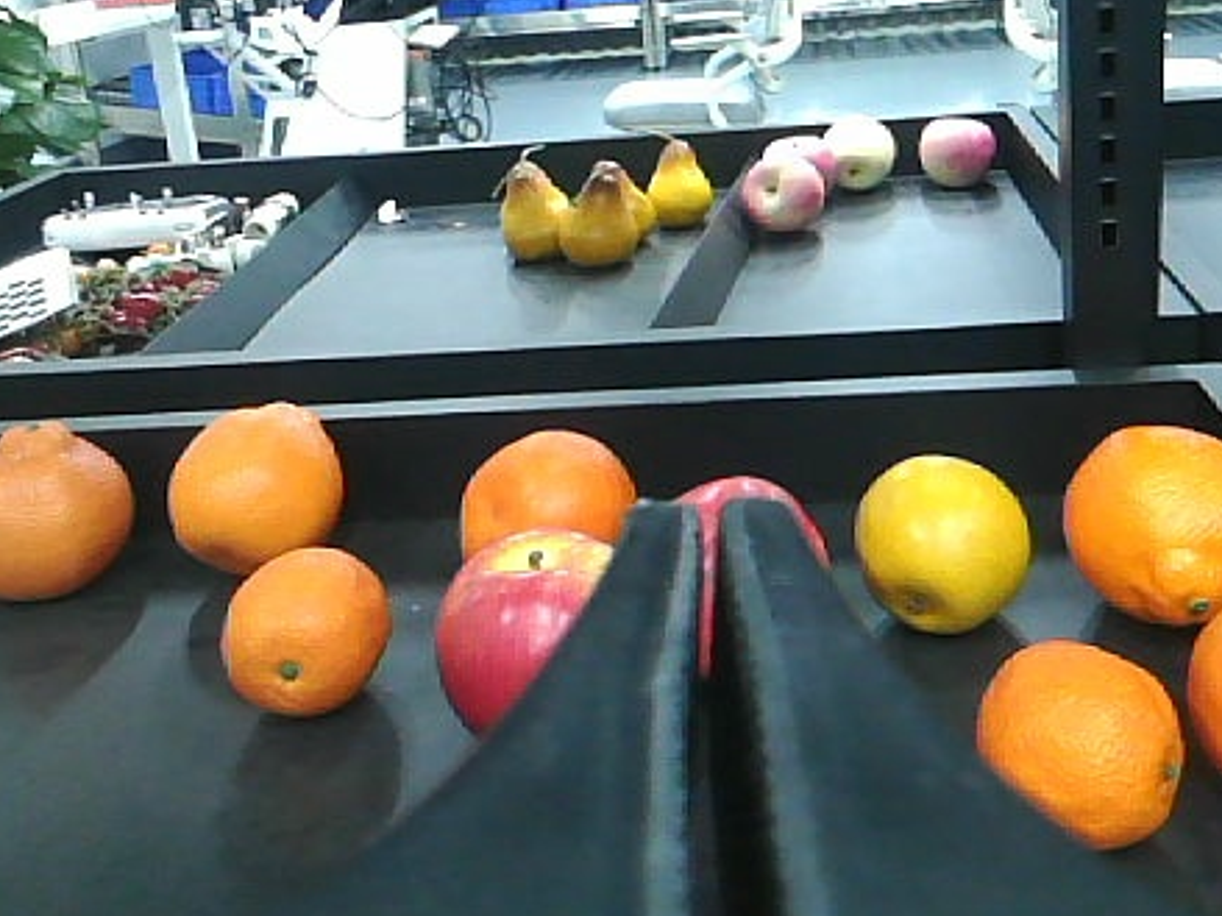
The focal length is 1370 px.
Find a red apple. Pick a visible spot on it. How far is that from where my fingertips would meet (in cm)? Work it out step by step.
Where the fingertips would meet: at (704, 603), depth ≈ 12.0 cm
Red apple: at (780, 190), depth ≈ 135.5 cm
Ahead = object depth − fingertip depth = 135.5 − 12.0 = 123.5 cm
Right of the fingertips ≈ 7.6 cm
Down from the fingertips ≈ -9.9 cm
Distance = √(ahead² + right² + down²) = √(123.5² + 7.6² + (-9.9)²) = 124.1 cm
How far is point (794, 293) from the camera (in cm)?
120.3
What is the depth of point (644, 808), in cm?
7.2
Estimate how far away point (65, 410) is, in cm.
93.6
